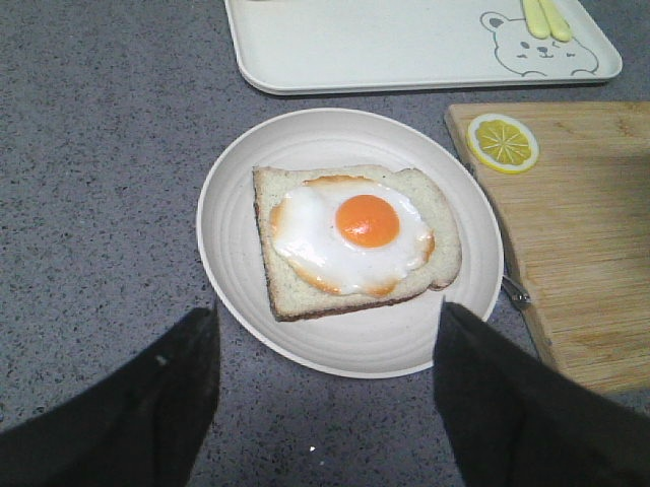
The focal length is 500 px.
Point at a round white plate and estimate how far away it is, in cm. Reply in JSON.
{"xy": [380, 342], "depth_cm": 30.2}
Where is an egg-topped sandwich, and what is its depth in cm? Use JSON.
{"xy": [358, 237], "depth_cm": 31.3}
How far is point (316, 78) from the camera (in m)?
0.42
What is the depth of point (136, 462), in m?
0.07
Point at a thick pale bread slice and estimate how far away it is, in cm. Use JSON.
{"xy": [295, 298], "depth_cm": 29.3}
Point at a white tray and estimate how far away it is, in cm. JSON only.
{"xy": [297, 46], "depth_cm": 44.1}
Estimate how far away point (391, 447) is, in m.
0.28
